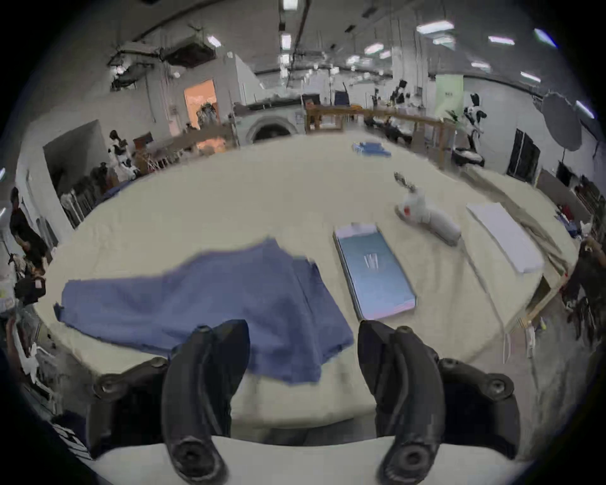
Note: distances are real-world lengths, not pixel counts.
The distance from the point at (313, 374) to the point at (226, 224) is 31.2 centimetres.
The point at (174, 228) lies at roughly 36.4 centimetres from the camera.
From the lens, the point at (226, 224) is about 34.7 centimetres away.
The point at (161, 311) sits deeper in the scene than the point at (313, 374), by 4.2 centimetres.
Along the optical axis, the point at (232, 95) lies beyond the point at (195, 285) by 417.9 centimetres.
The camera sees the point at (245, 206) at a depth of 39.0 centimetres.
